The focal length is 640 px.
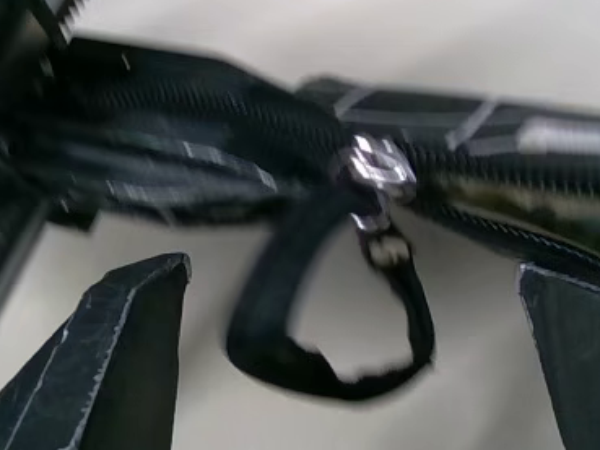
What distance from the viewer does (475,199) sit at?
0.103 meters

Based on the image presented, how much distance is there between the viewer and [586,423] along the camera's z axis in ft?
0.277

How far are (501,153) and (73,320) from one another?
0.217 ft

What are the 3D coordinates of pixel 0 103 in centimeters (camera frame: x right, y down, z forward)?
(-5.4, -2.2, 11.5)

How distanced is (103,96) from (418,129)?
5.8 cm

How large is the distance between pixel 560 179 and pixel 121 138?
74 millimetres

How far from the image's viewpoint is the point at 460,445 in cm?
14.5

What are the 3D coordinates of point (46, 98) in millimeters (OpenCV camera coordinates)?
(-49, -24, 122)

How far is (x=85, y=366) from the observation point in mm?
67

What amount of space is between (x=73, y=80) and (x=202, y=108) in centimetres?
3.0

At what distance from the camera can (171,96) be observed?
0.375ft

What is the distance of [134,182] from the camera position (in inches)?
4.56

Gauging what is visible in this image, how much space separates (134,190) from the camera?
11.7 centimetres

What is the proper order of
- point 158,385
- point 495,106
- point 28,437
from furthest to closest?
point 495,106
point 158,385
point 28,437

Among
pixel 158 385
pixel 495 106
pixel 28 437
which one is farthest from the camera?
pixel 495 106

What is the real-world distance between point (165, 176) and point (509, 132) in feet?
0.192

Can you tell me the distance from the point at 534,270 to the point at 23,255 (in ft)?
0.326

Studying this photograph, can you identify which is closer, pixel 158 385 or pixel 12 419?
pixel 12 419

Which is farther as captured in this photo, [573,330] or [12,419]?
[573,330]

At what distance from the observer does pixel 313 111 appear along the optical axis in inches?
4.17

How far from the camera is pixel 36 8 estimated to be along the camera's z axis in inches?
4.58

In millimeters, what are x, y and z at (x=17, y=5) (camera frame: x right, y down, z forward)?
(-50, -39, 113)

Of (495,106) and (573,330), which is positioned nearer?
(573,330)
